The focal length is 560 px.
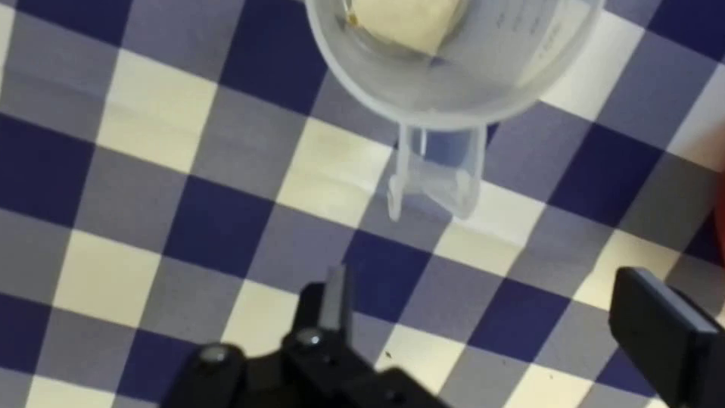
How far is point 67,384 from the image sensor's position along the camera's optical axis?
279 millimetres

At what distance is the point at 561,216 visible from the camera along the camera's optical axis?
0.265 meters

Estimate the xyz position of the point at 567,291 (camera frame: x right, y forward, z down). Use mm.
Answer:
(104, 278, 44)

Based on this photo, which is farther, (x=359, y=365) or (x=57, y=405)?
(x=57, y=405)

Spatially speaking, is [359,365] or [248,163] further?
[248,163]

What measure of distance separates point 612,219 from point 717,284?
0.073m

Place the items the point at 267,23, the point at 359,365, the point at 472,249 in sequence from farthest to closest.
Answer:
the point at 472,249
the point at 267,23
the point at 359,365

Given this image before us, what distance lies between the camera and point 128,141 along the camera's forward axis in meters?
0.242

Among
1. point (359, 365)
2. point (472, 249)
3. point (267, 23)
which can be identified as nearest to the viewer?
point (359, 365)

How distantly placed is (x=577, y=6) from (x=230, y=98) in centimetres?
15.1

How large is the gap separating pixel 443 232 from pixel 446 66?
0.251 feet

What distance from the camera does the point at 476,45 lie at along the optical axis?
0.767 feet

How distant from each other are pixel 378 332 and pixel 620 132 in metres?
0.150

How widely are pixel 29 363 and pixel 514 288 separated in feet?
0.796

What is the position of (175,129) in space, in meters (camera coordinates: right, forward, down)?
(-0.080, 0.241, -0.032)

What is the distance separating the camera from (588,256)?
27.3 centimetres

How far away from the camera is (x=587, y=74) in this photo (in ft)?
0.801

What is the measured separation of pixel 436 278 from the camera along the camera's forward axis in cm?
27.2

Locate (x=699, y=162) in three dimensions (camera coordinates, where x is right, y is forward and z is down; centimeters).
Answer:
(15.9, 26.0, -2.0)

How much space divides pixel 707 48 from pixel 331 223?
184 mm

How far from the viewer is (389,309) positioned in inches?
10.85

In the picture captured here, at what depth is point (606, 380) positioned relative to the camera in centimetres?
29.8
